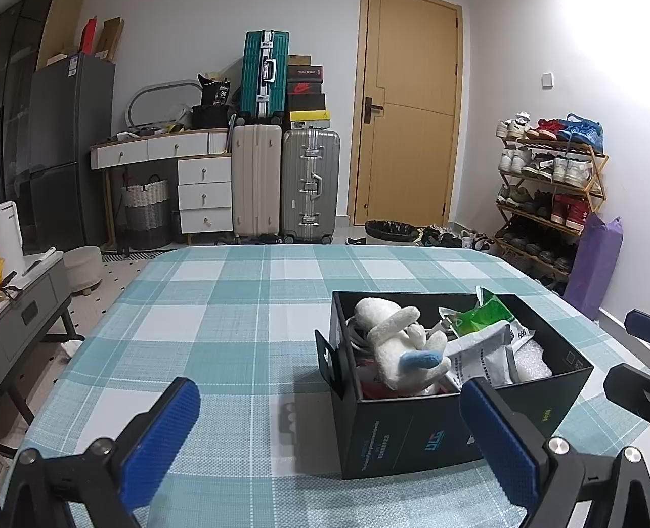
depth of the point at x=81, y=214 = 160 centimeters
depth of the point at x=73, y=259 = 115 centimeters
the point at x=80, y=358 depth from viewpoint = 23 centimeters
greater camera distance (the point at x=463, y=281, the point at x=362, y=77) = The point at x=362, y=77
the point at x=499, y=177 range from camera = 200 centimeters
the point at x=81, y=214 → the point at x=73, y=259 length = 69 centimeters
